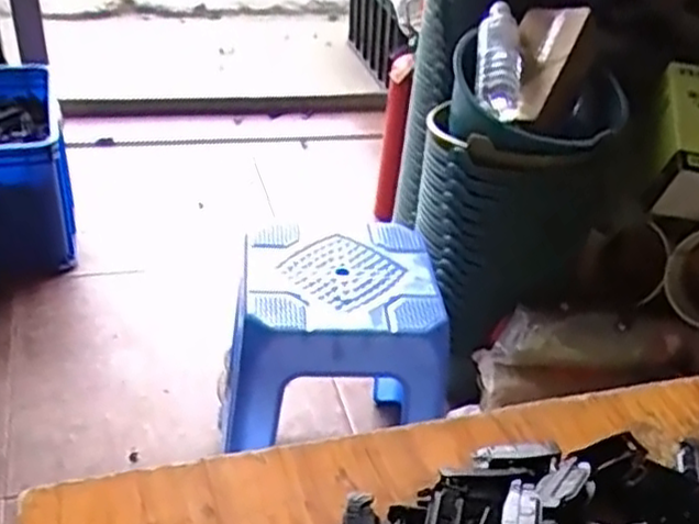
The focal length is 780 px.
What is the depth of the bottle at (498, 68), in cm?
122.4
